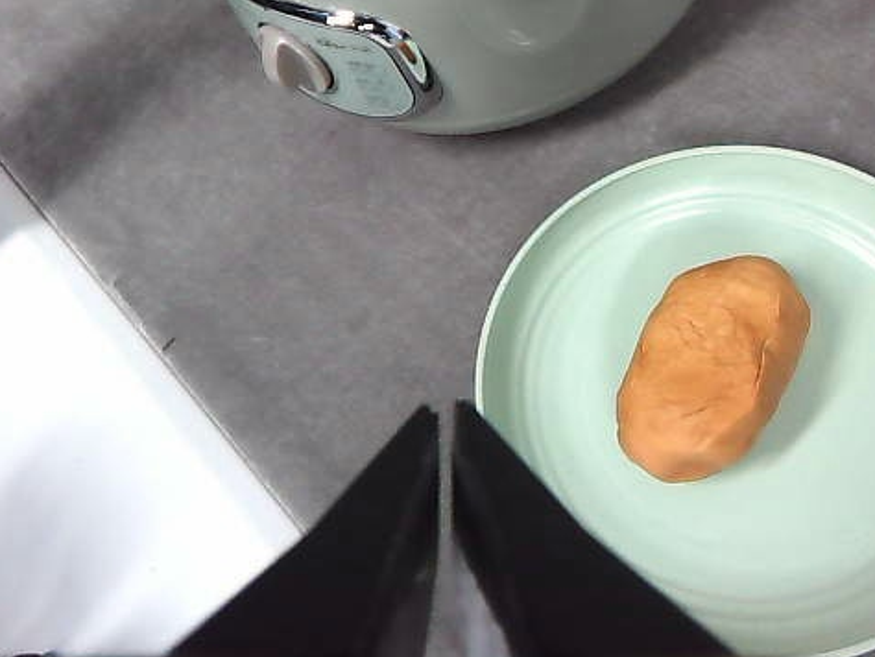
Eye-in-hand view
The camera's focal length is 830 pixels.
If you measured the potato with a tape, what would you get along its longest side (mm)? Just the number.
Answer: 91
If I'm looking through this camera, how far away is the green plate (mm)? Just the number.
Answer: 308
